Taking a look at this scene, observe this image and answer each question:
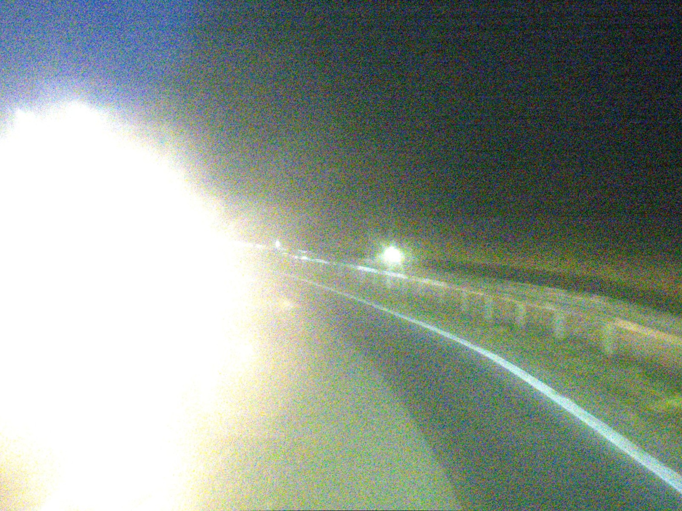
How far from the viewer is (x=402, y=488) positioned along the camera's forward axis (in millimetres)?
8992

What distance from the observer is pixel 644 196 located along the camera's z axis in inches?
1044

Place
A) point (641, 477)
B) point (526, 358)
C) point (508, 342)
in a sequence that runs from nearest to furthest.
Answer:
point (641, 477) < point (526, 358) < point (508, 342)

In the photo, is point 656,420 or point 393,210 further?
point 393,210

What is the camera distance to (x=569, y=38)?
101 feet

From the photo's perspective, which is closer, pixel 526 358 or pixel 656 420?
pixel 656 420

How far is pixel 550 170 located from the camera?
36637mm

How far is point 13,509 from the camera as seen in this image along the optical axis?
8294mm

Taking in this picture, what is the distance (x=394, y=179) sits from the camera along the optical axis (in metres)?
55.4

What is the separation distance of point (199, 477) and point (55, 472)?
3.16ft

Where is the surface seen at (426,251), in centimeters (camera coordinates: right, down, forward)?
(223, -11, 3812)

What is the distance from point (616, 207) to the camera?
27184 millimetres

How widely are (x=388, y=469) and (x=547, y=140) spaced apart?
24.3 m

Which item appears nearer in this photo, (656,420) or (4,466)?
(4,466)

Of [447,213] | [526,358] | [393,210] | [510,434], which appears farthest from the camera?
[393,210]

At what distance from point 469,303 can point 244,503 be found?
20297mm

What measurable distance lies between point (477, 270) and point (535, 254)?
11.4ft

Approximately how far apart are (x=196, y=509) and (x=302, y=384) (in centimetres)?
667

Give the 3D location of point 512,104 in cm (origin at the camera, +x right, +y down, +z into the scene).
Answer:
(448, -390, 3806)

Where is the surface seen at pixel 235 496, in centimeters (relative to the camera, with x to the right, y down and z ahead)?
(-63, 143, 870)

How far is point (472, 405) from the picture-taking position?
13091 mm

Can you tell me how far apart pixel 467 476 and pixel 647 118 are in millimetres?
18752

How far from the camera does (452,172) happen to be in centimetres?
4424
